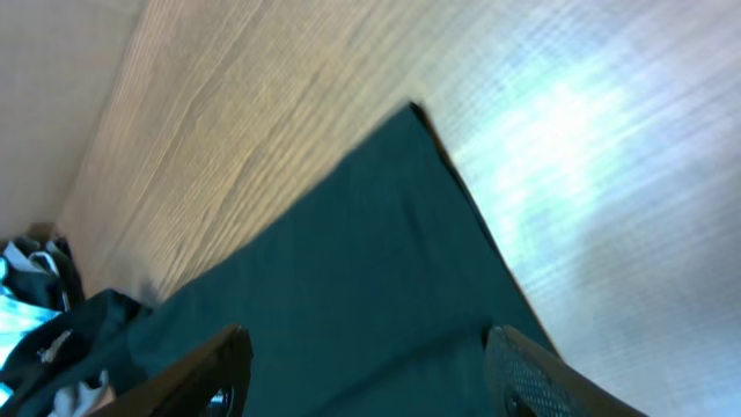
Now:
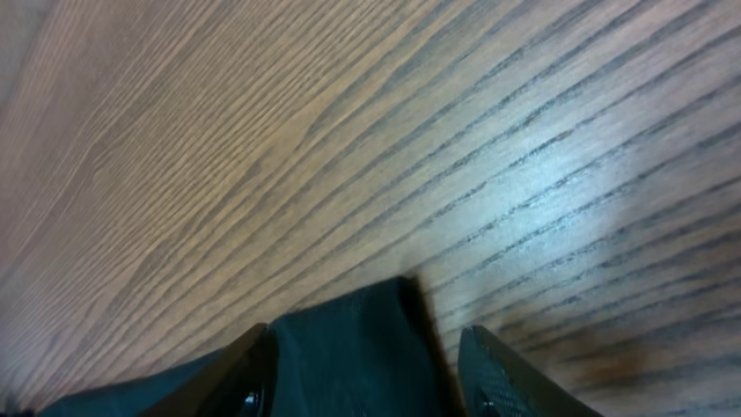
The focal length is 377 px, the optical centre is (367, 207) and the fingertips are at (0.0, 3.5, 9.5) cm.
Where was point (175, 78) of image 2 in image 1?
[251, 36]
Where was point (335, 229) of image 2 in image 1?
[372, 96]
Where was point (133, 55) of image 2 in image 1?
[217, 28]
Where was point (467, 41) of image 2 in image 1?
out of view
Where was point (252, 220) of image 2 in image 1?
[319, 109]
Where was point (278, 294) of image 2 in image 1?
[341, 148]
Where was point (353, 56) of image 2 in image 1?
out of view
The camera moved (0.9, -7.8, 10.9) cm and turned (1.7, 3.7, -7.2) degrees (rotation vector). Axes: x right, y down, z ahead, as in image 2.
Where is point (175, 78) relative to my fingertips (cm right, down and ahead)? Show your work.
Match in image 1: (251, 36)
Lens distortion: small
Without the rotation = (251, 36) rotated by (-1.7, -3.7, 7.2) degrees = (248, 31)
Shift in x = 248 - 175 = 73 px
Pixels from centre = 248 - 367 = -119 px
Depth = (focal length * move right - pixels from centre * move ahead) / shift = (377 * 0.9 - (-119) * 10.9) / 73 = (339.3 - (-1297.1)) / 73 = 1636.4 / 73 = 22.4 cm
Right of the camera ≈ -11.5 cm
Down from the camera ≈ -7.8 cm
Offset = (right, down, depth) - fingertips = (-11.5, -7.8, 22.4) - (0.0, 3.5, 9.5) = (-11.5, -11.3, 12.9) cm
Is that point where the fingertips would close? no
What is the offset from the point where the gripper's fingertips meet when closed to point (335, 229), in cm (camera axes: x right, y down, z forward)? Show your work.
Match in image 1: (372, 96)
Lens distortion: small
Without the rotation = (372, 96) rotated by (-1.7, -3.7, 7.2) degrees = (361, 108)
Shift in y = 108 - 229 = -121 px
Pixels from centre = 108 - 207 = -99 px
Depth = (focal length * move down - pixels from centre * move ahead) / shift = (377 * (-7.8) - (-99) * 10.9) / (-121) = (-2940.6 - (-1079.1)) / (-121) = -1861.5 / (-121) = 15.4 cm
Right of the camera = (x - centre x) * depth / focal length = (335 - 367) * 15.4 / 377 = -1.3 cm
Down from the camera = (y - centre y) * depth / focal length = (229 - 207) * 15.4 / 377 = 0.9 cm
Offset = (right, down, depth) - fingertips = (-1.3, 0.9, 15.4) - (0.0, 3.5, 9.5) = (-1.3, -2.6, 5.9) cm
Is that point where the fingertips would close? no
